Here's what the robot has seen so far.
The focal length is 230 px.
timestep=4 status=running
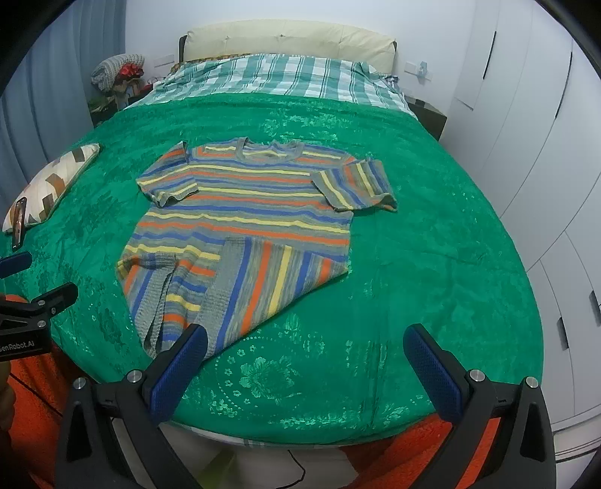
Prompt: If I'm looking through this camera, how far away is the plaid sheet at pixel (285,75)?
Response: About 44.2 in

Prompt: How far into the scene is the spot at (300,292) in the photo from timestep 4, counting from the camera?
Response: About 10.8 in

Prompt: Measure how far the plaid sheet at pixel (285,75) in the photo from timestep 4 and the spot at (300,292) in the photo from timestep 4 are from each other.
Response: About 57.4 in

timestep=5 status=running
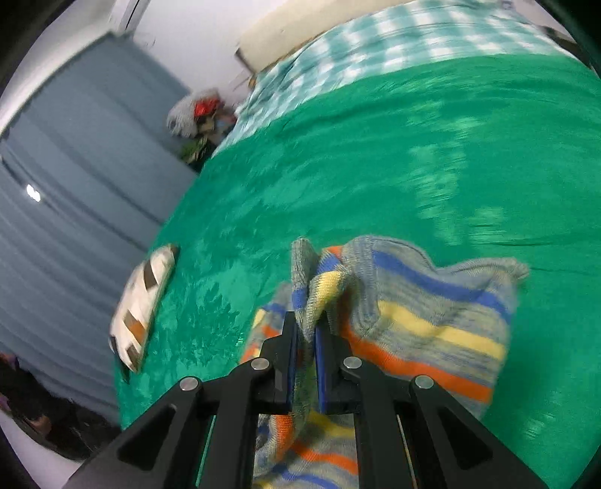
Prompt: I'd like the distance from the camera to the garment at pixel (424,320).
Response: About 4.2 in

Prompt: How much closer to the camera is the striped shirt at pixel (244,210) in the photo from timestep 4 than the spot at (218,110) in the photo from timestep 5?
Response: 52.3 in

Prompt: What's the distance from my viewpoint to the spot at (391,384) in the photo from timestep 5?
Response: About 2.6 in

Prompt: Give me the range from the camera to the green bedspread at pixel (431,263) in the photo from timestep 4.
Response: About 13.2 in

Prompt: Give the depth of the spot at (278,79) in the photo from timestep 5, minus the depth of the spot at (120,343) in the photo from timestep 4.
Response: 29.1 in

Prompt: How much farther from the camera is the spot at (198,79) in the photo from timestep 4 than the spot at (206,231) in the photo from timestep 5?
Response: 22.8 in

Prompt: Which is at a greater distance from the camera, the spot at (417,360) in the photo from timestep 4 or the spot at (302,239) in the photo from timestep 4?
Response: The spot at (302,239) in the photo from timestep 4

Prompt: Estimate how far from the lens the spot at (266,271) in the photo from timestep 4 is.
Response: About 11.6 in

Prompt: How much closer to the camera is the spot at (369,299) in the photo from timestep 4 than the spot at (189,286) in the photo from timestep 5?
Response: 5.7 in

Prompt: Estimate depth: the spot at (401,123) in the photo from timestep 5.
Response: About 11.9 in

